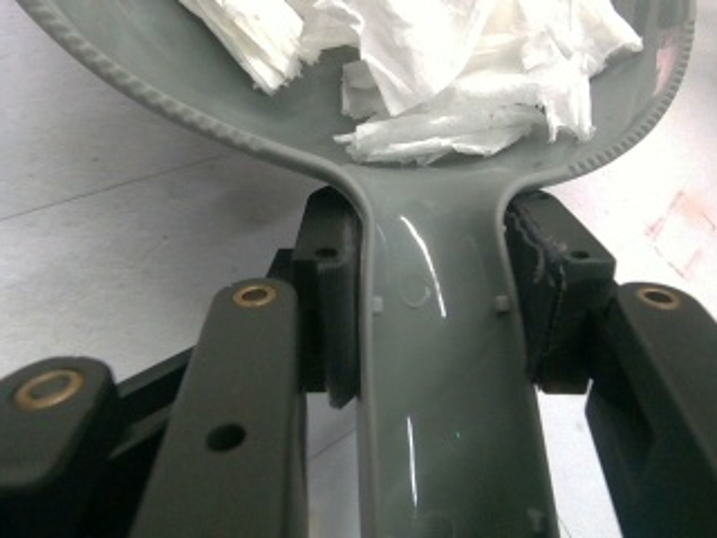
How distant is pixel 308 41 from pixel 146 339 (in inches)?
3.29

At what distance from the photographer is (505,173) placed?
0.104 meters

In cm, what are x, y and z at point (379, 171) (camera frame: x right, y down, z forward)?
(0.5, -2.1, 10.7)

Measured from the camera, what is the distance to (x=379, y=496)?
7.2 centimetres

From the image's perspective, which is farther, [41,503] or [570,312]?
[570,312]

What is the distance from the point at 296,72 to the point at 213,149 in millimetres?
51

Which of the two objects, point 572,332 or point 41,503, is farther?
point 572,332

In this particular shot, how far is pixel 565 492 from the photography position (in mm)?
143

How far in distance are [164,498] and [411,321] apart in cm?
4.9

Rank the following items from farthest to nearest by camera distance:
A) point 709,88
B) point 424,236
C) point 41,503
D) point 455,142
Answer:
1. point 709,88
2. point 455,142
3. point 424,236
4. point 41,503

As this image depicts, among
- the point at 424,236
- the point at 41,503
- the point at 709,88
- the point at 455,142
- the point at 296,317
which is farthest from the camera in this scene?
the point at 709,88

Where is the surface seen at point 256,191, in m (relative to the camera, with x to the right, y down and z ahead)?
(-0.031, -0.024, 0.153)

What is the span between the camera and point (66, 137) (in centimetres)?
14.2

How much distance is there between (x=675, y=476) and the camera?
0.053m

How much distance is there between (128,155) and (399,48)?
8.6cm

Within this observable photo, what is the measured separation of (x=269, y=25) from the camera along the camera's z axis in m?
0.112

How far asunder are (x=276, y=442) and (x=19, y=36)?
6.26 inches

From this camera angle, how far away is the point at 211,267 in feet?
0.457

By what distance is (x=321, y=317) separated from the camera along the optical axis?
80 mm

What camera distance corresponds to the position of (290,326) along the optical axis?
0.070 meters

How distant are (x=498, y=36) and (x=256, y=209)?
0.273 feet

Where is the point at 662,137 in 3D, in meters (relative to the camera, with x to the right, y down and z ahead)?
(0.150, -0.065, 0.227)

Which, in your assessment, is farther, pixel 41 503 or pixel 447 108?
pixel 447 108
